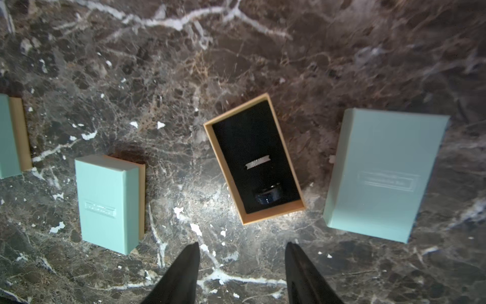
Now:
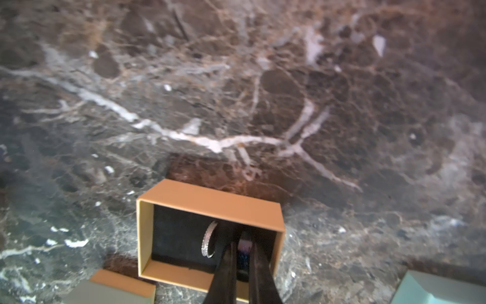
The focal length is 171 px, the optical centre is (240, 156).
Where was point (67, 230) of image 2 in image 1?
[83, 125]
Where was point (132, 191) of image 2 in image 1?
[124, 78]
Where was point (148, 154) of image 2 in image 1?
[133, 43]
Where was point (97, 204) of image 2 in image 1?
[102, 96]
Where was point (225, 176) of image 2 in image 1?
[187, 49]
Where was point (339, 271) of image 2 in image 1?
[286, 124]
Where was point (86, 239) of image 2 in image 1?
[95, 130]
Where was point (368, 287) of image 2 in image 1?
[314, 136]
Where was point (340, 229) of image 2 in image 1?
[280, 80]
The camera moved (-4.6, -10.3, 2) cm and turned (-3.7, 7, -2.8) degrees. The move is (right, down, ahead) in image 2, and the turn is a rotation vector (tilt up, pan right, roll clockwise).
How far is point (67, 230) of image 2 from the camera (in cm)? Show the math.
Match in image 1: (83, 125)
Lens distortion: small
Without the rotation = (83, 125) rotated by (3.7, -7, 2.8) degrees = (38, 99)
Parallax in y = 99 - 230 = -131 px
Pixels from centre = 99 - 156 = -57 px
Depth = (focal length * move down - pixels from centre * move ahead) / parallax = (171 * (-10.3) - (-57) * 2) / (-131) = (-1761.3 - (-114)) / (-131) = -1647.3 / (-131) = 12.6 cm
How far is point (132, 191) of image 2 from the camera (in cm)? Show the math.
Match in image 1: (124, 78)
Lens distortion: small, but non-square pixels can throw off triangulation
Estimated depth ~ 11.7 cm
